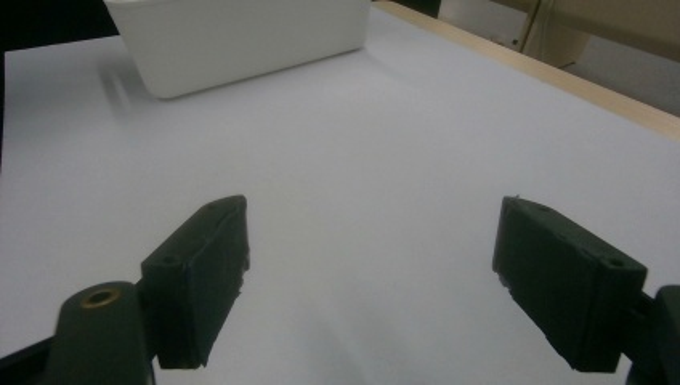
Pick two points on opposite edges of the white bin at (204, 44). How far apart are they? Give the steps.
Physical size ~ 23.9 cm
Edges: (129, 48), (355, 48)
Size in pixels = 355 - 129 = 226 px
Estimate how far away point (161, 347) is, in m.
0.07
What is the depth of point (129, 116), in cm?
32.6
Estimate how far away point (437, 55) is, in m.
0.43
